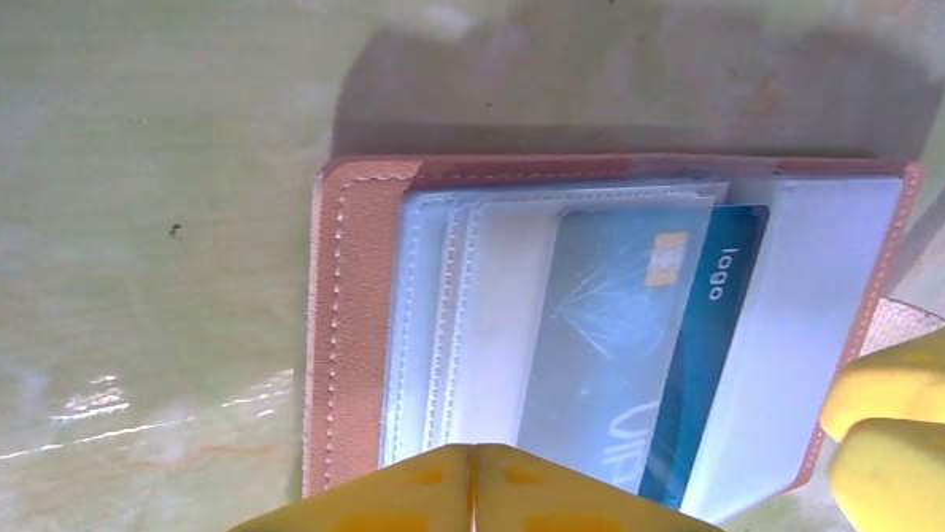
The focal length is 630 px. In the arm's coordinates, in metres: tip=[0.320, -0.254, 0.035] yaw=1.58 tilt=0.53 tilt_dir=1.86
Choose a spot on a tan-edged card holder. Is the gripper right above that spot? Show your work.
Tan-edged card holder: pixel (347, 323)
Where the gripper would land: (435, 390)
Offset right in the image ~ -0.014 m
Offset up in the image ~ 0.015 m
Image right, in the arm's axes = (cos(yaw), sin(yaw)) = (cos(1.58), sin(1.58)) = (-0.009, 1.000)
Image up, in the arm's axes = (-sin(yaw), cos(yaw)) = (-1.000, -0.009)
Move = offset right * image right + offset up * image up = -0.014 * (-0.009, 1.000) + 0.015 * (-1.000, -0.009) = (-0.015, -0.014) m
New position = tip + move = (0.320, -0.254) + (-0.015, -0.014) = (0.305, -0.268) m
Distance to move = sqrt((-0.015)**2 + (-0.014)**2) = 0.021 m
Lined up (within 0.02 m)? 0.021 >= 0.02, so no
